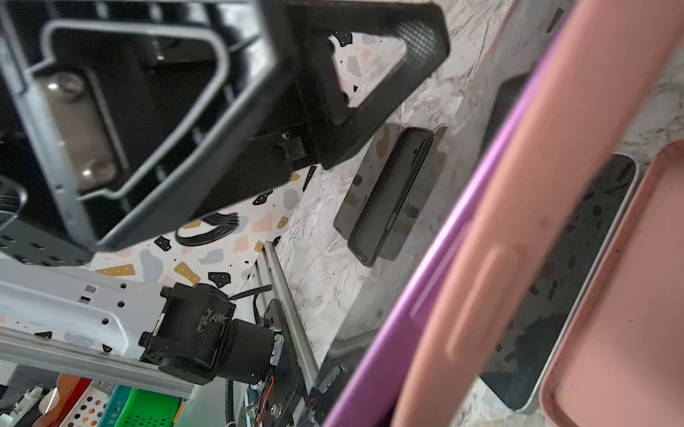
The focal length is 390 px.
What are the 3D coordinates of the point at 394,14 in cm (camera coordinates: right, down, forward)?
(1.7, -5.9, 11.9)

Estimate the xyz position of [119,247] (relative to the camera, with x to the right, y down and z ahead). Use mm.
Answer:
(-58, 8, 116)

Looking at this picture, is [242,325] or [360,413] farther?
[242,325]

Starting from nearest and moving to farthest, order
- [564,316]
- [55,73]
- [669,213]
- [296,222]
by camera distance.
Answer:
[55,73]
[669,213]
[564,316]
[296,222]

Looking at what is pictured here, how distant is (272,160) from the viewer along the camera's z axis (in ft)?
0.52

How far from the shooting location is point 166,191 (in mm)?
101

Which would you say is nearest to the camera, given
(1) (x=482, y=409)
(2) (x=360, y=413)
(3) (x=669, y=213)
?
(2) (x=360, y=413)

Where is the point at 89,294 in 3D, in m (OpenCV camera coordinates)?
(-0.241, 0.072, 0.429)

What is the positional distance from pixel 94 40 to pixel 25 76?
0.02m

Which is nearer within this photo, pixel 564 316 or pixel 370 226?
pixel 564 316

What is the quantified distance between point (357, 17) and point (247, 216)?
2.278ft

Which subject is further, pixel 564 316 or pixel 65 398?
pixel 65 398

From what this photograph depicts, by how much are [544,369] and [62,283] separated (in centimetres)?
43.1

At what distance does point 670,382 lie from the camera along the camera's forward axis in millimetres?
153

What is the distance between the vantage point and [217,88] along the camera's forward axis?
0.08m

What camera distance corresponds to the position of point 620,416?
0.17m

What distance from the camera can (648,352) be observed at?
0.539ft

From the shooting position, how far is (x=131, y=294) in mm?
447

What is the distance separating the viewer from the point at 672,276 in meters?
0.17

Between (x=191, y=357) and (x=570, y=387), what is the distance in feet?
1.24

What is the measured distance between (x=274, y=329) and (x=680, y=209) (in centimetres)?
46.5

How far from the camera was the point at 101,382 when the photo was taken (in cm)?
79.9

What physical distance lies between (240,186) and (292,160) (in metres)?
0.04
